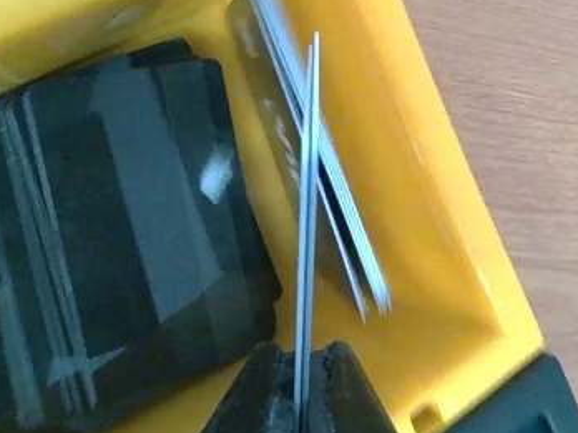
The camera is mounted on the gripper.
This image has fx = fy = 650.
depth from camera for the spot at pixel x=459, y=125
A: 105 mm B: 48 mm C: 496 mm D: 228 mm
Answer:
D
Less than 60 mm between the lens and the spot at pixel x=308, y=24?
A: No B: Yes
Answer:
A
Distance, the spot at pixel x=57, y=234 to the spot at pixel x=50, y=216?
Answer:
5 mm
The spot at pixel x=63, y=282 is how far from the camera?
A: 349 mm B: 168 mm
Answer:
B
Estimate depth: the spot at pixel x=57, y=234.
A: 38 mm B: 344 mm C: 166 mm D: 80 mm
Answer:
C
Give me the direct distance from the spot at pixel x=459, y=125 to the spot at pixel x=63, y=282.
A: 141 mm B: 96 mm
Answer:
A
